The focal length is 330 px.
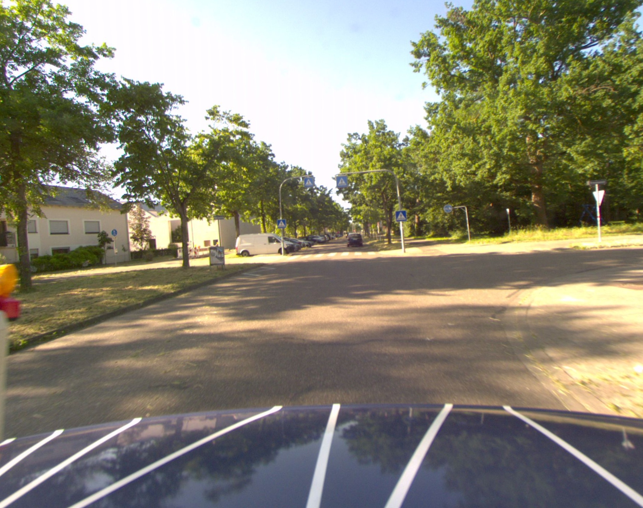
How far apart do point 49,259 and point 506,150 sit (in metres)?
40.5

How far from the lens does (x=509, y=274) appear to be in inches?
402

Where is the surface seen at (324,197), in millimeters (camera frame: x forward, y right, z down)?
(78634, 1051, -13495)

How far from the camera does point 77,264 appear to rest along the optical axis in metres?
35.2

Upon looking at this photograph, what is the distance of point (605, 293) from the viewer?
6825mm

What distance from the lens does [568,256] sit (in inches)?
542

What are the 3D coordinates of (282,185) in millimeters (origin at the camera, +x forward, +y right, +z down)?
(32676, -3734, -6841)

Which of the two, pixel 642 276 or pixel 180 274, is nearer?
pixel 642 276

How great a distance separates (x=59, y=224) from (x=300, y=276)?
117 feet

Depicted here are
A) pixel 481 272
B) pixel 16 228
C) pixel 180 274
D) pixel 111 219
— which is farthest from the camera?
pixel 111 219

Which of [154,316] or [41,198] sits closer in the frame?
[154,316]

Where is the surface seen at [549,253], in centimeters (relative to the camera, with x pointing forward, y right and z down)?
(1572, 1121, -3)

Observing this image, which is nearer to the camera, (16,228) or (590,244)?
(16,228)

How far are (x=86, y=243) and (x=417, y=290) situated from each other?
42347mm

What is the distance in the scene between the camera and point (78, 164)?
63.9 ft

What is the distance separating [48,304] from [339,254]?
18.1m

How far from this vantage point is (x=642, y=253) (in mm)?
12514

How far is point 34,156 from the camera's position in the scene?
511 inches

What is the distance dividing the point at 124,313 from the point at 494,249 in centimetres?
1871

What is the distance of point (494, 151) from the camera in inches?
810

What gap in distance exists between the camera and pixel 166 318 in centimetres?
784

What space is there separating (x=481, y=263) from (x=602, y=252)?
5.83 meters

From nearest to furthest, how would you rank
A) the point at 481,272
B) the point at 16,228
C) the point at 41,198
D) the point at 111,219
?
the point at 481,272
the point at 16,228
the point at 41,198
the point at 111,219
